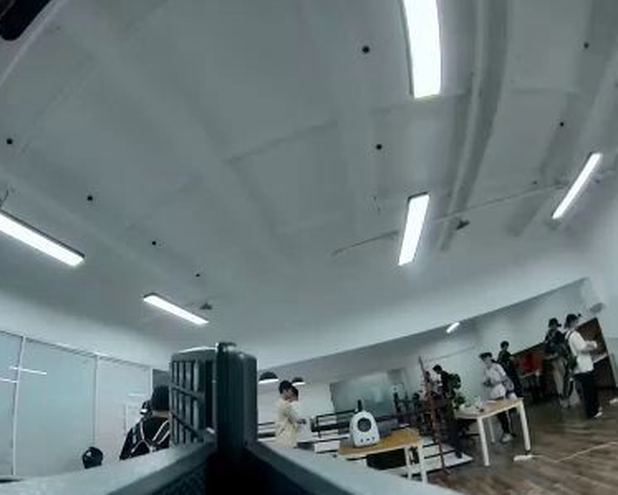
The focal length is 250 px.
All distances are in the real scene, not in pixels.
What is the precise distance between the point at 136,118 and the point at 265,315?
360.4cm

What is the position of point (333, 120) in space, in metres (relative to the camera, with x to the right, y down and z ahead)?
(0.266, -1.201, 2.423)

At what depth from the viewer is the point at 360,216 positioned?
358.8 centimetres

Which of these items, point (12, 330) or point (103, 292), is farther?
point (103, 292)

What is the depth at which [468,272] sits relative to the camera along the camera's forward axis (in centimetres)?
416.9

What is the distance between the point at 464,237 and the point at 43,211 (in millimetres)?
5963

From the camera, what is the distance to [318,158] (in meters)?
2.724

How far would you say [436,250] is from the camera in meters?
4.437

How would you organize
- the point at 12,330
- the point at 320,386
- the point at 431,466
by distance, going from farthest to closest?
the point at 320,386 > the point at 431,466 > the point at 12,330

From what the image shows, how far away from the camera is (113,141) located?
1.825 metres

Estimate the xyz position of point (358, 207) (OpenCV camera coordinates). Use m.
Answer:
(0.649, -0.522, 3.457)

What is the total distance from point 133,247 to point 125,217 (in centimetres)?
48.6

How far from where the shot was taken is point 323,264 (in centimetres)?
432.1

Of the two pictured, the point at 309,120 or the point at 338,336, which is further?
the point at 338,336

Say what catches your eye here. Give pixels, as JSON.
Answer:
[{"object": "calculator", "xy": [197, 388]}]

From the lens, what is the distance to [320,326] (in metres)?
4.099

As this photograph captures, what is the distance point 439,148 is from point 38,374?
16.918ft

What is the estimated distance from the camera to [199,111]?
198.5 centimetres
